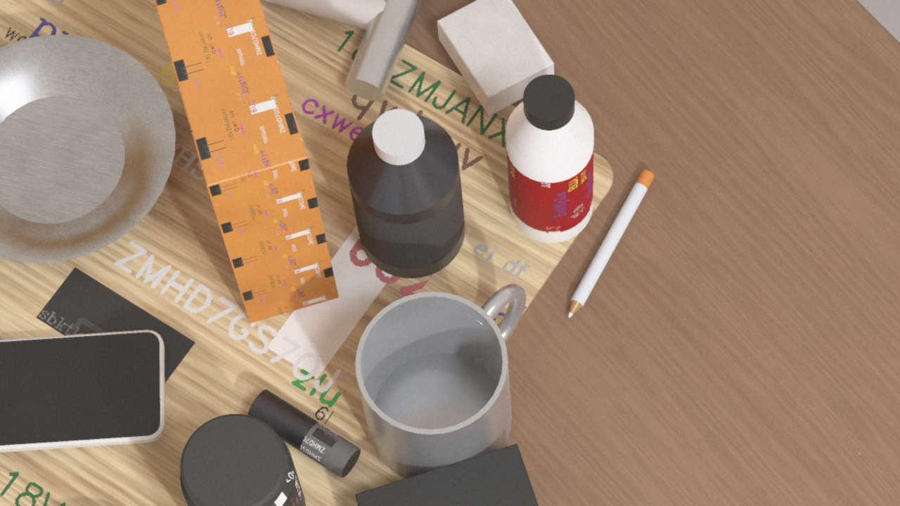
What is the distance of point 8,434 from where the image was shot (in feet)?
5.138

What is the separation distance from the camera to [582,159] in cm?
151.7

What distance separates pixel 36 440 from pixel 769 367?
0.450m

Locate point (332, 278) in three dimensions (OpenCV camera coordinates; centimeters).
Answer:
(-7.2, 1.6, 157.1)

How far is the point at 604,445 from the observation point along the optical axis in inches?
61.32

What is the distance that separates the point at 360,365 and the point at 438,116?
231mm

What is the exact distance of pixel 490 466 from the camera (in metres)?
1.509

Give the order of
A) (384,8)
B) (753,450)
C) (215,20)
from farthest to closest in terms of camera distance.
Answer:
1. (384,8)
2. (753,450)
3. (215,20)

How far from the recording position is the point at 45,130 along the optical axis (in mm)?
1652

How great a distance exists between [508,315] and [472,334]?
31 millimetres

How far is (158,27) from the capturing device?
168.3 cm

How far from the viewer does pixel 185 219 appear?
162.7cm

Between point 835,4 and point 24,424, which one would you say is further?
point 835,4

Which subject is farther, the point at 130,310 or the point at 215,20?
the point at 130,310

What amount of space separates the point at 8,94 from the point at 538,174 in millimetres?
369

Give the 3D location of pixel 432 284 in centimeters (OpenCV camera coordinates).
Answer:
(-1.1, 2.0, 160.2)

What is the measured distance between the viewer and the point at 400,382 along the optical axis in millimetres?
1572
